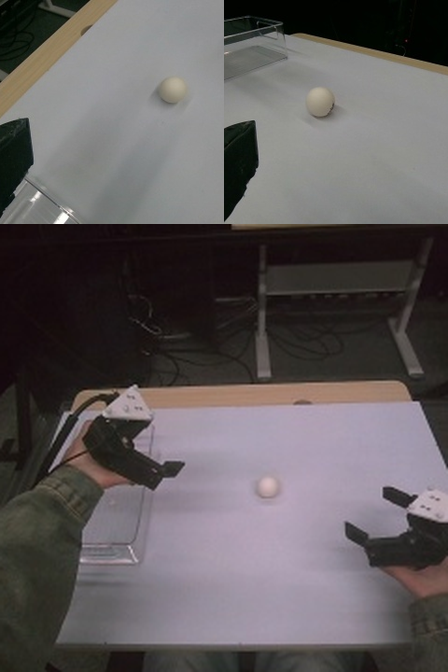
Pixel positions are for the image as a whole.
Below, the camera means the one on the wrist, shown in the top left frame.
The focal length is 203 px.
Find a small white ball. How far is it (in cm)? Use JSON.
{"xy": [171, 89], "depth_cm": 29.5}
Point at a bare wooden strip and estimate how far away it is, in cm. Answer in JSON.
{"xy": [9, 89], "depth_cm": 42.6}
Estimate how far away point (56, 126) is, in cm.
33.6
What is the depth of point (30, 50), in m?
1.60
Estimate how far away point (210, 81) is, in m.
0.33
